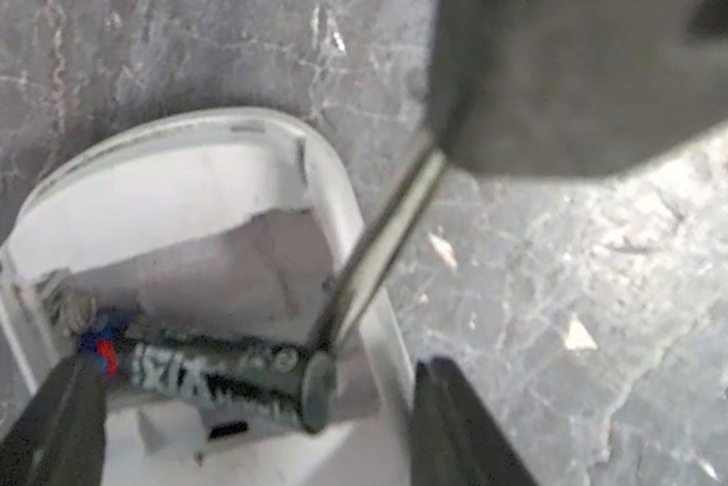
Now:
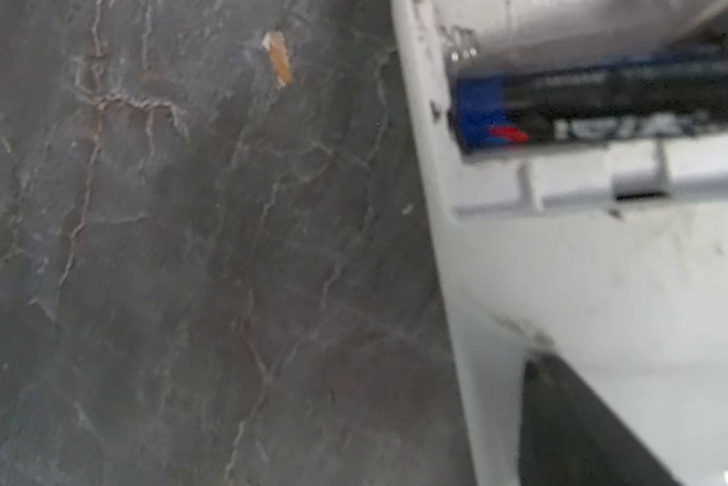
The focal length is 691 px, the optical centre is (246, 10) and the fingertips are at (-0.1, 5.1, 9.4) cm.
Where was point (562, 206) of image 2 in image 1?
[164, 449]
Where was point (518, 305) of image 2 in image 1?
out of view
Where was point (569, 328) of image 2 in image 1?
out of view
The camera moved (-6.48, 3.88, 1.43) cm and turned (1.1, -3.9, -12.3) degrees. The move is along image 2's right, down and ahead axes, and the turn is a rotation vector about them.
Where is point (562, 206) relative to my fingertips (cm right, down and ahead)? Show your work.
Same point in image 1: (164, 449)
Lens distortion: small
Corrected for the turn = (164, 449) rotated by (-1.1, 3.9, 12.3) degrees = (117, 440)
Parallax in x = 117 - 562 = -445 px
Pixels from centre = 117 - 246 = -129 px
Depth = (focal length × move right - pixels from centre × move ahead) / parallax = (691 × (-6.48) - (-129) × 1.43) / (-445) = (-4477.68 - (-184.47)) / (-445) = -4293.21 / (-445) = 9.6 cm
Right of the camera = (x - centre x) × depth / focal length = (562 - 246) × 9.6 / 691 = 4.4 cm
Down from the camera = (y - centre y) × depth / focal length = (206 - 10) × 9.6 / 691 = 2.7 cm
From the fingertips = (right, down, depth) - fingertips = (4.4, 2.7, 9.6) - (-0.1, 5.1, 9.4) = (4.5, -2.4, 0.2) cm
Between the fingers? no
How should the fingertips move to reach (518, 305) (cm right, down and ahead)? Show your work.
Same point in image 1: out of view, so can't triangulate
Depth ≈ 9.2 cm
Right of the camera ≈ 3.6 cm
Down from the camera ≈ 3.7 cm
From the fingertips = (right, down, depth) - fingertips = (3.6, 3.7, 9.2) - (-0.1, 5.1, 9.4) = (3.7, -1.4, -0.2) cm
Between the fingers? maybe
